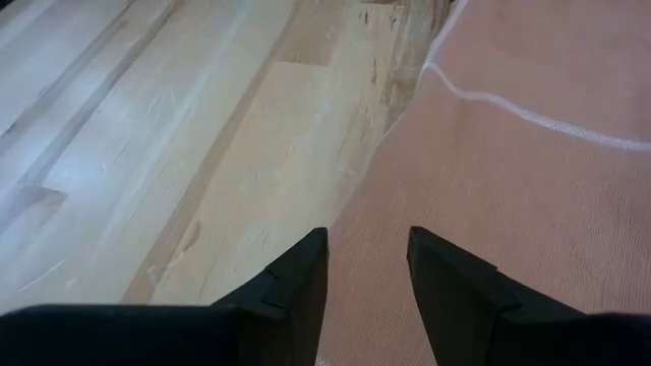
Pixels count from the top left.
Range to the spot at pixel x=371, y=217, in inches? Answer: 7.3 inches
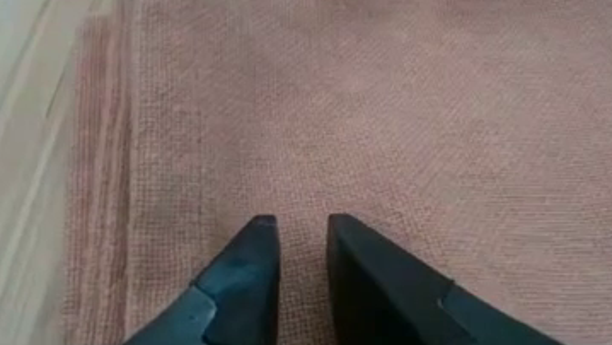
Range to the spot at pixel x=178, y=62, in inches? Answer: 5.2 inches
